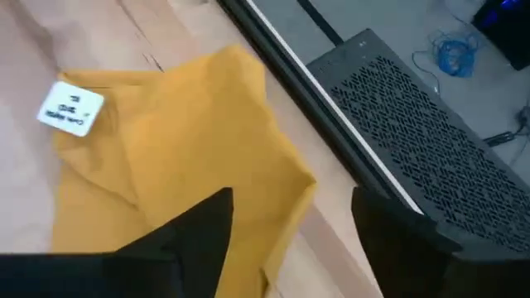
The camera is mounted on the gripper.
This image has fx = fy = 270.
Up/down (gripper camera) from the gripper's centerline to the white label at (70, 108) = Up
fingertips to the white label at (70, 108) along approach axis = 11.0 cm
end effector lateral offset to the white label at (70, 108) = Left 16.4 cm
